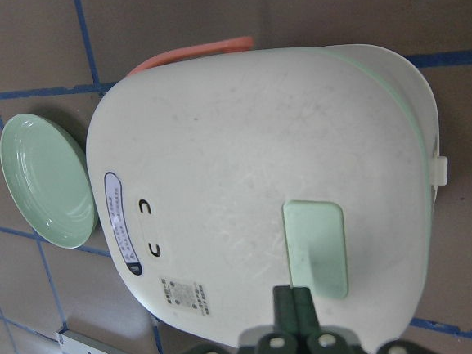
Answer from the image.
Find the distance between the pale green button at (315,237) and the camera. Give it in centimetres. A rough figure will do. About 16 centimetres.
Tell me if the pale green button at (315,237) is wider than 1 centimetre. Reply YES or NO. YES.
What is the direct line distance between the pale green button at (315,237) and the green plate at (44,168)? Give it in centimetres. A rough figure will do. About 52 centimetres.
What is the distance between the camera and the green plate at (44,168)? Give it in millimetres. About 550 millimetres.
